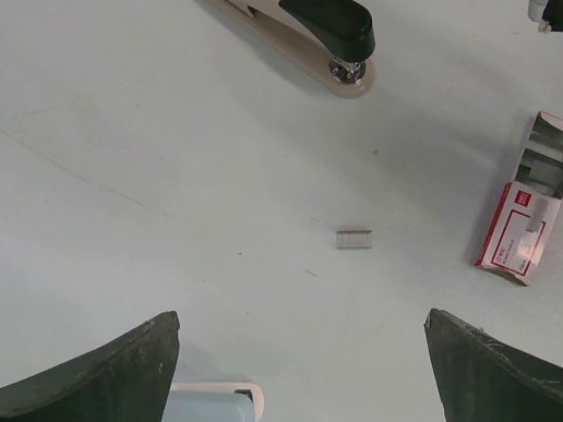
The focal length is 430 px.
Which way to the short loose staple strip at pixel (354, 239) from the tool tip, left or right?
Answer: For the short loose staple strip at pixel (354, 239), it's right.
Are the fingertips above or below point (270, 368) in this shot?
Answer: The fingertips appear above point (270, 368) in the shot.
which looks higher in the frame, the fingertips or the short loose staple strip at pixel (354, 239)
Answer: The short loose staple strip at pixel (354, 239) is higher in the frame.
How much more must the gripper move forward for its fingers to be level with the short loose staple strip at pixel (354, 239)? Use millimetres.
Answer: I'd say 136 millimetres.
